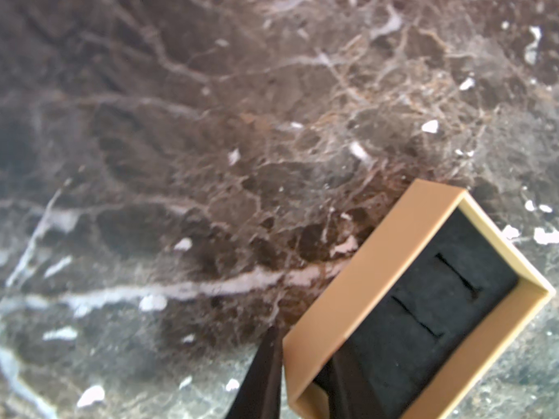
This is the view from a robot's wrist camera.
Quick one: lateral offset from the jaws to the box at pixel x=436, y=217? That's 1.5 inches to the right.
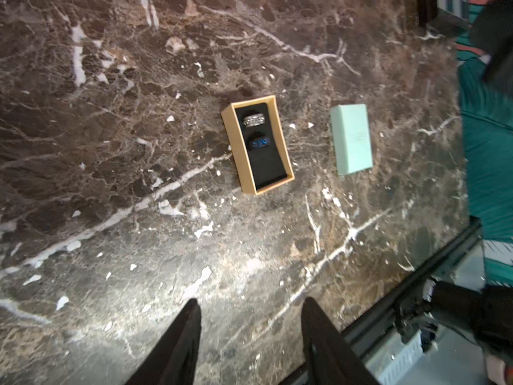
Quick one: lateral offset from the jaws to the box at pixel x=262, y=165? That's 0.5 inches to the right.
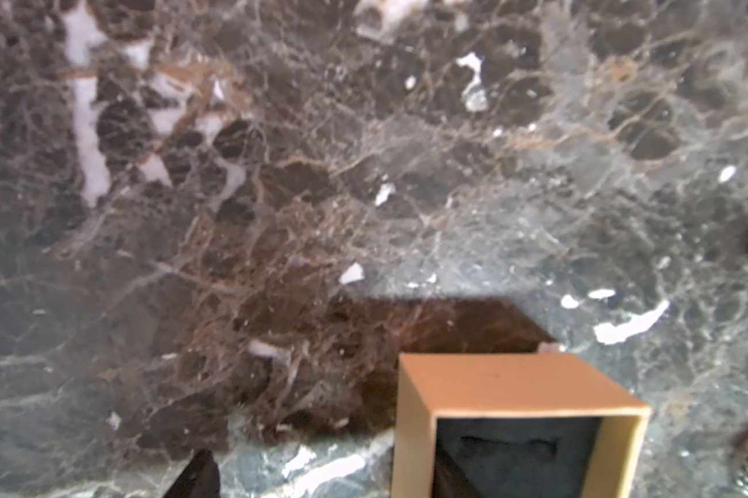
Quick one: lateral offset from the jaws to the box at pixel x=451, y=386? That's 1.2 inches to the right.
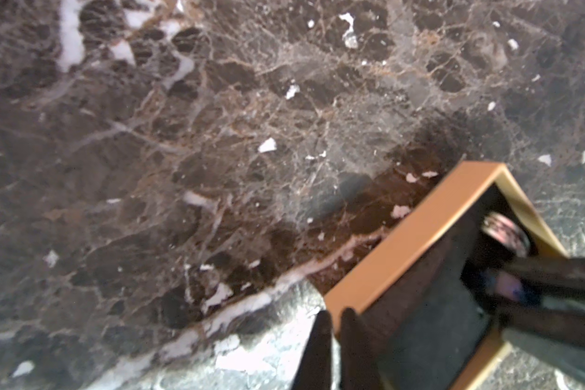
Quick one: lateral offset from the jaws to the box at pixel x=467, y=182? That's 1.9 inches to the right.
